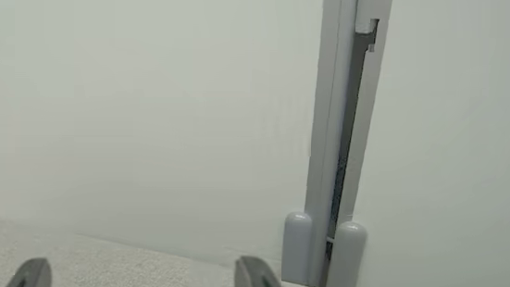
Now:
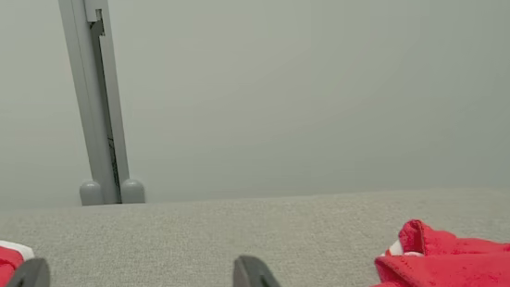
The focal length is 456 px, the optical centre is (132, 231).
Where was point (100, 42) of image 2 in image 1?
[364, 57]
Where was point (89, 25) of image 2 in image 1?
[356, 35]
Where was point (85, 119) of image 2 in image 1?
[316, 143]
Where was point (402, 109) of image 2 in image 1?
out of view
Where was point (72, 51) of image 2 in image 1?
[324, 62]
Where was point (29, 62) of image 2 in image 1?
[266, 68]
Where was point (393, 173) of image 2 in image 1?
out of view
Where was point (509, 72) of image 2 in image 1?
out of view
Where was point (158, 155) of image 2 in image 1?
[399, 202]
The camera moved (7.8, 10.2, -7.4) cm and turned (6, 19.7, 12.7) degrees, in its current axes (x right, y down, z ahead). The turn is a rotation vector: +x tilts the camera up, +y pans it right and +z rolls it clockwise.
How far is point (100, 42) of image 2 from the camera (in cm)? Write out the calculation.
Match in image 1: (364, 57)
Lens distortion: small
Corrected for the turn = (364, 57) rotated by (-6, -19.7, -12.7) degrees = (154, 98)
Shift in y = 98 - 42 = 56 px
Pixels from centre = 98 - 231 = -133 px
Depth = (focal length * move down - pixels from centre * move ahead) / shift = (456 * 10.2 - (-133) * (-7.4)) / 56 = (4651.2 - 984.2) / 56 = 3667 / 56 = 65.5 cm
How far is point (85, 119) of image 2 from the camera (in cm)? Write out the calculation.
Match in image 1: (316, 143)
Lens distortion: small
Corrected for the turn = (316, 143) rotated by (-6, -19.7, -12.7) degrees = (133, 177)
Shift in y = 177 - 119 = 58 px
Pixels from centre = 177 - 231 = -54 px
Depth = (focal length * move down - pixels from centre * move ahead) / shift = (456 * 10.2 - (-54) * (-7.4)) / 58 = (4651.2 - 399.6) / 58 = 4251.6 / 58 = 73.3 cm
